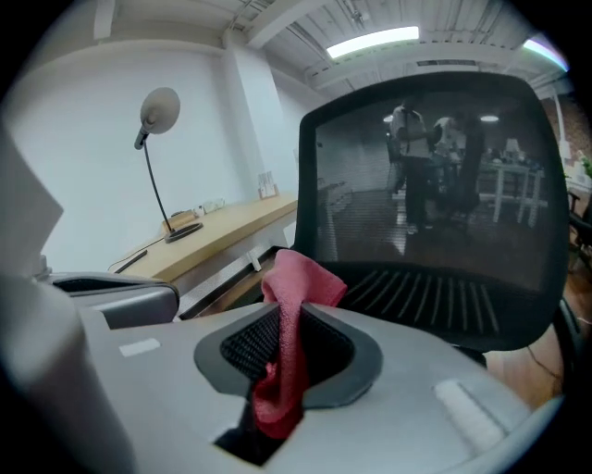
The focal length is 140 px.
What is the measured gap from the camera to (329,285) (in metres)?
0.120

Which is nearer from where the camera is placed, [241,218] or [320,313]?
[320,313]

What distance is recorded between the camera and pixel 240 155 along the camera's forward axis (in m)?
1.270

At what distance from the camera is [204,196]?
1.061m

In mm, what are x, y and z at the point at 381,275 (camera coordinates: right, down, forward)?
(146, 66, 204)

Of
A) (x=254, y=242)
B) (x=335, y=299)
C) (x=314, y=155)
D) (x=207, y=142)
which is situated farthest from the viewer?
(x=207, y=142)

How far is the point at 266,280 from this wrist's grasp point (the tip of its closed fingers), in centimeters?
2.6

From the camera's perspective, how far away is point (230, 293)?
123.1 centimetres

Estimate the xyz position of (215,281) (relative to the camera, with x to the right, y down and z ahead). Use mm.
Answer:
(-743, 441, 1193)

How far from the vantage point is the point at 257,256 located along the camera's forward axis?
155.7 centimetres

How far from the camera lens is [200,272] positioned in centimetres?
25.1

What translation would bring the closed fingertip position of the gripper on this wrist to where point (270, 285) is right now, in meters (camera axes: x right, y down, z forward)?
(-0.013, -0.010, 0.009)

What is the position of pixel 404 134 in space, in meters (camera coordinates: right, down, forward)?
(0.170, -0.154, 0.152)

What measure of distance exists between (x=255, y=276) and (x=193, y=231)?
1.112m

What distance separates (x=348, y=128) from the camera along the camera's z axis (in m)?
0.210

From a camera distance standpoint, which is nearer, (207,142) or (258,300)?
(258,300)

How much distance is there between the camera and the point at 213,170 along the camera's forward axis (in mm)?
1090

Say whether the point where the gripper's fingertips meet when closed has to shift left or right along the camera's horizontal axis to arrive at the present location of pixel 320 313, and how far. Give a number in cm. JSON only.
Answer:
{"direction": "right", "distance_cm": 2.5}

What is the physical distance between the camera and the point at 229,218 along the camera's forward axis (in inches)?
16.37

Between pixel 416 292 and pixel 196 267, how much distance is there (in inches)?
14.80

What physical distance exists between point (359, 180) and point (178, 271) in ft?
1.112

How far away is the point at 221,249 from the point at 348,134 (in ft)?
1.052

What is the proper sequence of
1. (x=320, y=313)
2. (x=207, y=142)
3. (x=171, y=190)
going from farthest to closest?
(x=207, y=142), (x=171, y=190), (x=320, y=313)

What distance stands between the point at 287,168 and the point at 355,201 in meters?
1.415

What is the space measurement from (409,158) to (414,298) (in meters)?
0.220

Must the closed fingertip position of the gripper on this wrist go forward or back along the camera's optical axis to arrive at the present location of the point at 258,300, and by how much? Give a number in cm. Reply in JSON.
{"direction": "forward", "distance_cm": 11.8}

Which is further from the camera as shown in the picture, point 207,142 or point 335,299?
point 207,142
